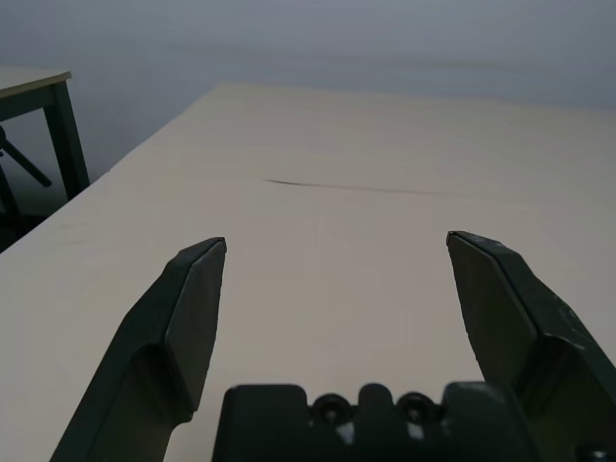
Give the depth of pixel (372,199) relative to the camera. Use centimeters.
Approximately 41.5 centimeters.
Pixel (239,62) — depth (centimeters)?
Roughly 86.2 centimeters from the viewpoint.
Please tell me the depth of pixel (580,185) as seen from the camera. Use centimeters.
I'd say 48.4 centimeters.
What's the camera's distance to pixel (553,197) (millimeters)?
448 millimeters or so.
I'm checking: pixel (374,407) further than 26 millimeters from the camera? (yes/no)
yes
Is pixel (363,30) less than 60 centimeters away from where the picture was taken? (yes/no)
no
